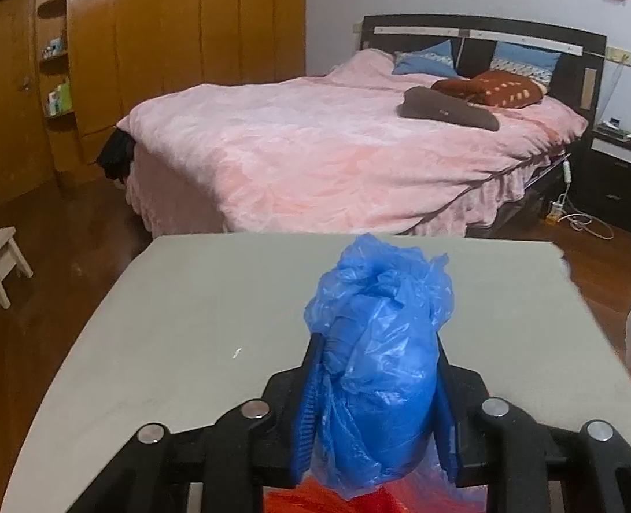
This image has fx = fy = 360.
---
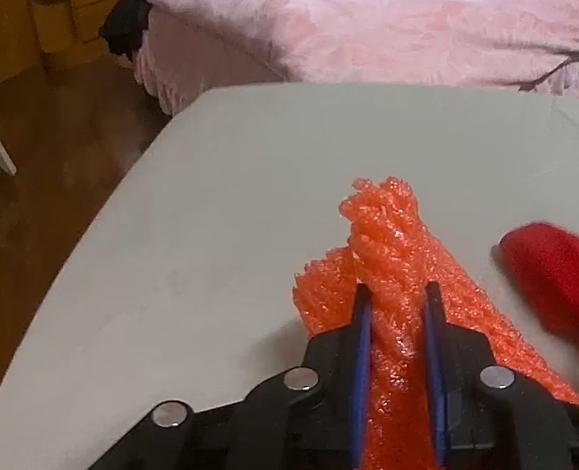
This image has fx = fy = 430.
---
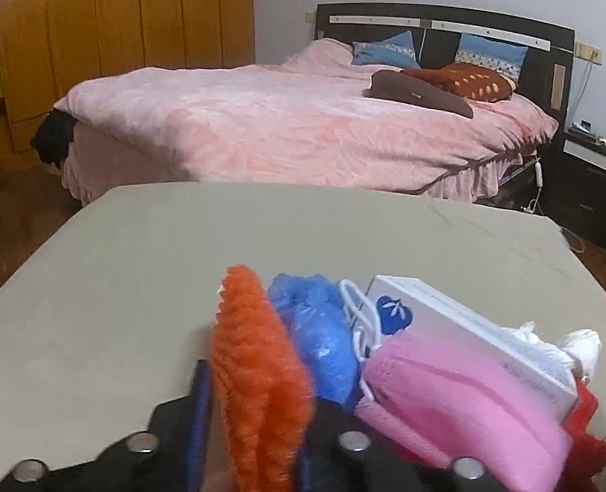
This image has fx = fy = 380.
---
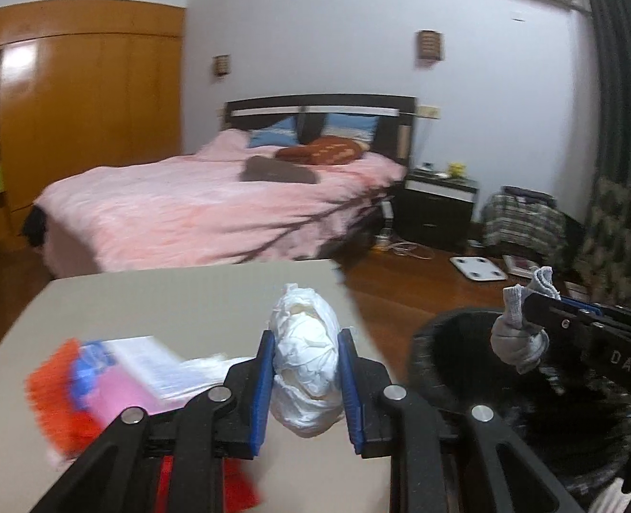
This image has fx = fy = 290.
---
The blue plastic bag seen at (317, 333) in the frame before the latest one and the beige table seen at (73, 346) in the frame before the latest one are 0.17 meters apart.
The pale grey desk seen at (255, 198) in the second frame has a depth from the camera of 0.32 meters.
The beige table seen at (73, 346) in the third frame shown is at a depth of 0.20 meters.
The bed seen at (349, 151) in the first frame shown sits 0.70 meters from the camera.
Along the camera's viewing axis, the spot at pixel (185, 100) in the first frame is 1.45 meters out.
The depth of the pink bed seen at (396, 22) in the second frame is 0.58 meters.
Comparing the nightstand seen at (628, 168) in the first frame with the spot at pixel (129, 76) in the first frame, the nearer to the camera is the nightstand seen at (628, 168) in the first frame.
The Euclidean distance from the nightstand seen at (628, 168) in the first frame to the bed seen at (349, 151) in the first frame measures 1.54 meters.
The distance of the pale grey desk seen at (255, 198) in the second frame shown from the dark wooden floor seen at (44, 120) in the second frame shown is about 2.09 meters.
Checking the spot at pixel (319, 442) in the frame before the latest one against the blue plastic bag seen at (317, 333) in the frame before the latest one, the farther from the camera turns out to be the blue plastic bag seen at (317, 333) in the frame before the latest one.
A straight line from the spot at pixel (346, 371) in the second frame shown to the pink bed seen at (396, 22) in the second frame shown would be 0.62 meters long.
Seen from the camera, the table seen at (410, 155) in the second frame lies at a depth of 0.33 meters.
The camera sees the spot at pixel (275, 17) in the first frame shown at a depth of 2.82 meters.
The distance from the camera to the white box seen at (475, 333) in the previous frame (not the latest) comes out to 0.13 meters.
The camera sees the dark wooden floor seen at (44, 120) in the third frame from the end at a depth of 1.90 meters.
